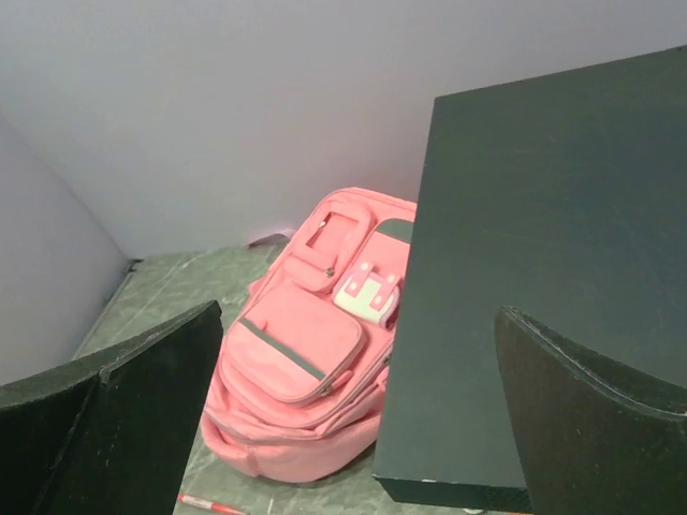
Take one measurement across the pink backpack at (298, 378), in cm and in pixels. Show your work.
Physical span ≈ 44.8 cm
Edge pixels: (278, 480), (336, 191)
Span in pixels = √((336 − 278)² + (480 − 191)²) = 295 px
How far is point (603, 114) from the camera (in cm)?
43.6
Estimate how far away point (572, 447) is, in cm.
8.9
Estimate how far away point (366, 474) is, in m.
0.583
